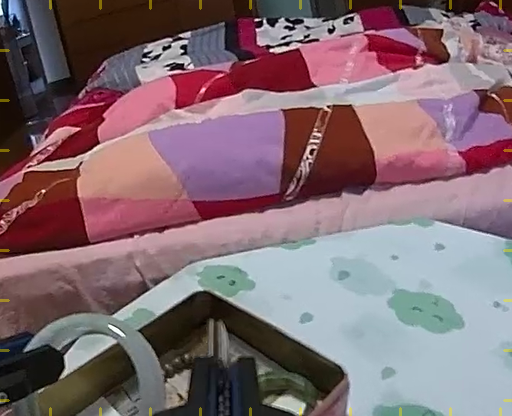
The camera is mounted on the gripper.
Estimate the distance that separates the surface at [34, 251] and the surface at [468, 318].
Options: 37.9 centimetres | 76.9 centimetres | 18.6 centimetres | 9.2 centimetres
76.9 centimetres
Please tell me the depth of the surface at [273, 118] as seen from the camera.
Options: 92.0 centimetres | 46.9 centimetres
92.0 centimetres
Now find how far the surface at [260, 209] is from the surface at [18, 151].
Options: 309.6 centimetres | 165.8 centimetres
309.6 centimetres
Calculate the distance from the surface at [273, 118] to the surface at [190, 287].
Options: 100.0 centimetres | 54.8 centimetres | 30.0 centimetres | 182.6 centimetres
54.8 centimetres
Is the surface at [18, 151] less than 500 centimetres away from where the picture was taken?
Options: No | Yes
Yes
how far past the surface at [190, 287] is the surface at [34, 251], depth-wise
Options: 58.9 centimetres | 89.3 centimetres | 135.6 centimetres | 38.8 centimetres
38.8 centimetres
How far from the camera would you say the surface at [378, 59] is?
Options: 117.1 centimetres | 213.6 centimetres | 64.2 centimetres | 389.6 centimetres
117.1 centimetres
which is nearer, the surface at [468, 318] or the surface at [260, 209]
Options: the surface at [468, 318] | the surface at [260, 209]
the surface at [468, 318]
